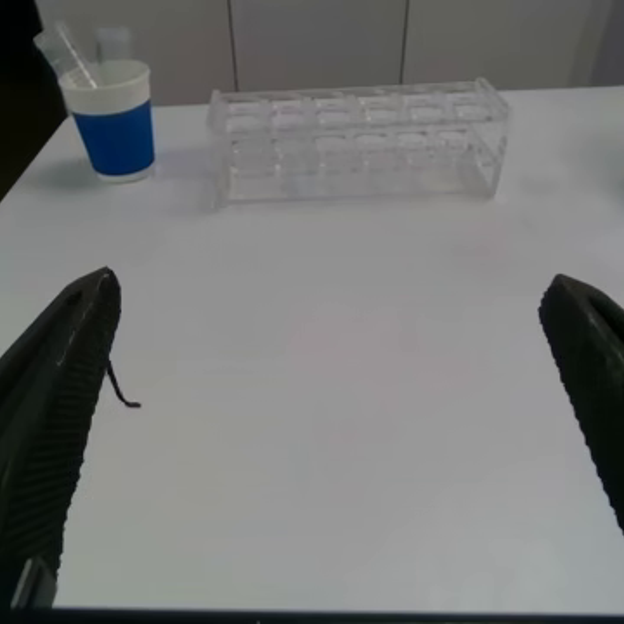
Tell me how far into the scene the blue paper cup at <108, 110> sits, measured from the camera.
47.3 cm
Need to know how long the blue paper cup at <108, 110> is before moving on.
10.4 cm
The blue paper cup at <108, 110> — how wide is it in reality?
6.4 cm
